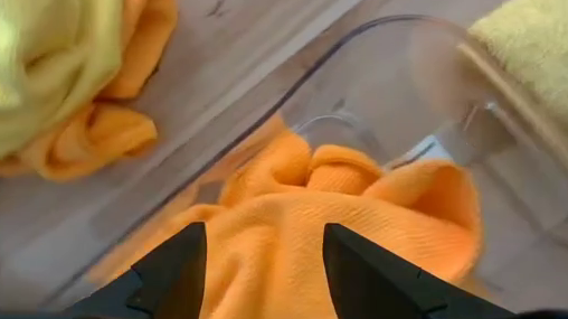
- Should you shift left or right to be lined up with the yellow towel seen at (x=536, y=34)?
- Right.
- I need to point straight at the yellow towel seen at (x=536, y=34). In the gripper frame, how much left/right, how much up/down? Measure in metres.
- 0.135 m to the right, 0.062 m up.
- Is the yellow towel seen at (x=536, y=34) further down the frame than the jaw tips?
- No.
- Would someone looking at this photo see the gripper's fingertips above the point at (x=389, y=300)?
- Yes.
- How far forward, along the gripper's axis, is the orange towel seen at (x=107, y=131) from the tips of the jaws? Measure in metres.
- 0.104 m.
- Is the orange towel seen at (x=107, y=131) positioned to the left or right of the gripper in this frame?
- Left.
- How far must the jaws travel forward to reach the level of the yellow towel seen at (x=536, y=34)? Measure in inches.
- 3.6 in.
